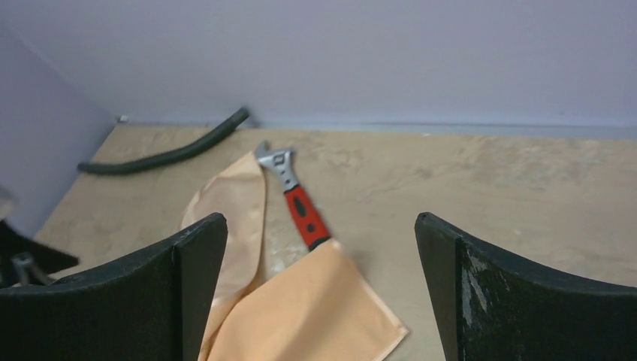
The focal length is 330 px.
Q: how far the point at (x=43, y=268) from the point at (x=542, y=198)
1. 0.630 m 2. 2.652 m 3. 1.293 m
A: 1
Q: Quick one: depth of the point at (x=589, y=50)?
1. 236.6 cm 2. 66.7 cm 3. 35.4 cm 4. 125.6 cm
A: 3
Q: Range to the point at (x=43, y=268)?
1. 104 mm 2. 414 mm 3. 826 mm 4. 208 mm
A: 2
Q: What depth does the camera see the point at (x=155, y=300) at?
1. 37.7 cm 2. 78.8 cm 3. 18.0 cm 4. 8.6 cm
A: 4
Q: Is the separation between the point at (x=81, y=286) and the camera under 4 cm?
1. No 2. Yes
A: 1
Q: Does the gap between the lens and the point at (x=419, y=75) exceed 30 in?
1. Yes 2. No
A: 2
